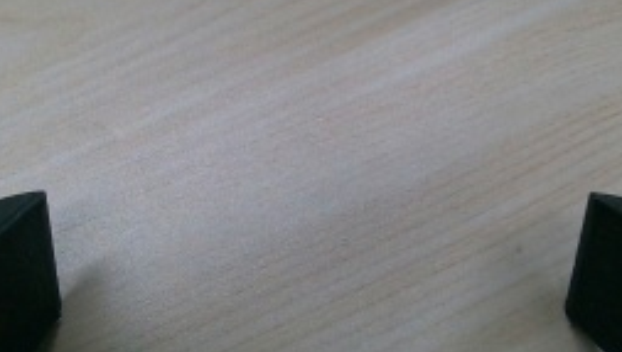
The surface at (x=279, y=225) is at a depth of 13.4 centimeters.
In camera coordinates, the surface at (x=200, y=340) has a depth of 11.9 centimeters.
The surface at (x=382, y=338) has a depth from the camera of 12.3 centimeters.
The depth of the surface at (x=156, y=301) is 12.2 centimeters.
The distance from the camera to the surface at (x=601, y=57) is 16.7 centimeters.
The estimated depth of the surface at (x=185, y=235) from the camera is 13.1 centimeters.
